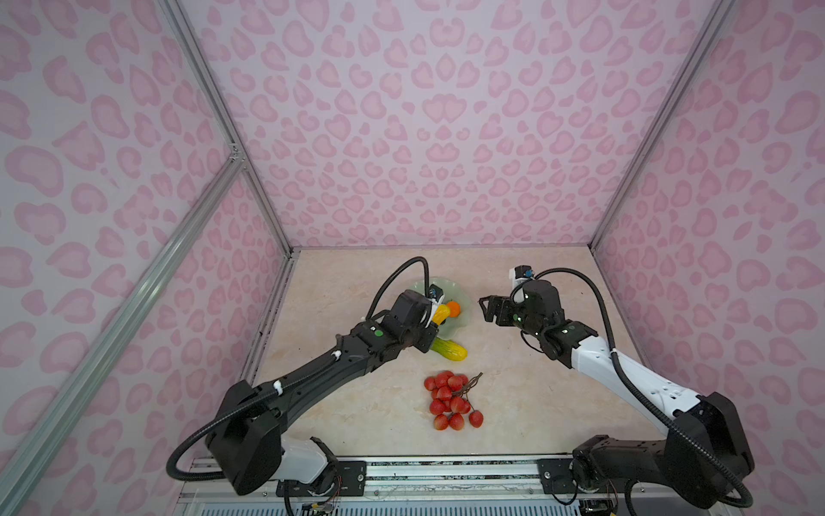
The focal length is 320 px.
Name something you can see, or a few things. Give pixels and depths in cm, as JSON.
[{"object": "aluminium base rail", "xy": [498, 479], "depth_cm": 75.8}]
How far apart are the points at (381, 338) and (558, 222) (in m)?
0.895
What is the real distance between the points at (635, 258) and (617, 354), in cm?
65.9
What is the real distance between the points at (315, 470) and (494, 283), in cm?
76.5
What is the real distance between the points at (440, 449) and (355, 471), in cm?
20.7
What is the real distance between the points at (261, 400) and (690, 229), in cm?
104.0
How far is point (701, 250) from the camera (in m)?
0.807
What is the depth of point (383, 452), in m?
0.795
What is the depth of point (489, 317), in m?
0.770
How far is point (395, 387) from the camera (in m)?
0.892
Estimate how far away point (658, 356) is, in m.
0.957
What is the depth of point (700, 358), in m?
0.821
